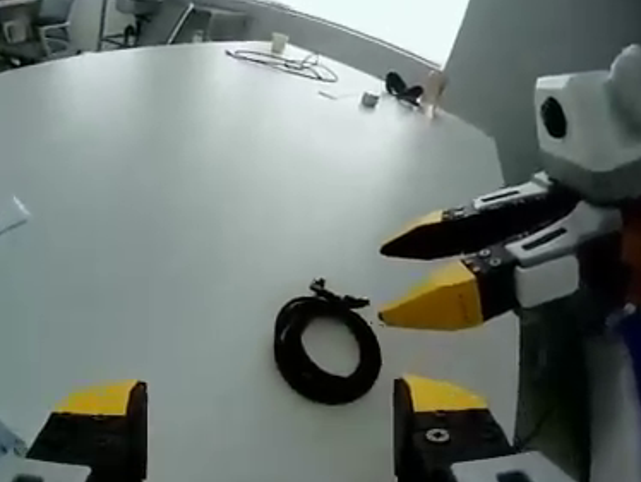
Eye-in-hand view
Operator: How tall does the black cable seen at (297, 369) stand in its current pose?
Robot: 17 mm
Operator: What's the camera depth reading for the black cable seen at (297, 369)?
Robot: 282 mm
